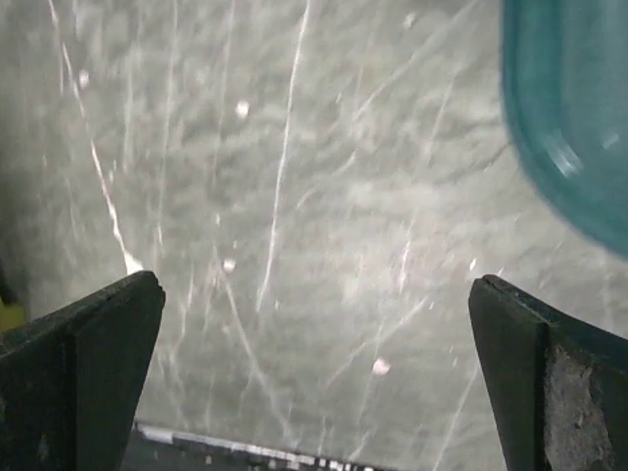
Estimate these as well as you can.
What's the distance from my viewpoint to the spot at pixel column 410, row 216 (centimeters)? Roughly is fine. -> approximately 26 cm
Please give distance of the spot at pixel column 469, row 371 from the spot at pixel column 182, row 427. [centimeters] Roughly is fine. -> approximately 23 cm
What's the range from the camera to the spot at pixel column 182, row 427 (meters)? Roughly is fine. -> approximately 0.40 m
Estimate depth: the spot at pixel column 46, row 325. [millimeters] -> approximately 102 mm
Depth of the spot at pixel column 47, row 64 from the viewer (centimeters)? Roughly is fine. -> approximately 33 cm
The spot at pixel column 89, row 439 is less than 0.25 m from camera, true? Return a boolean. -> true
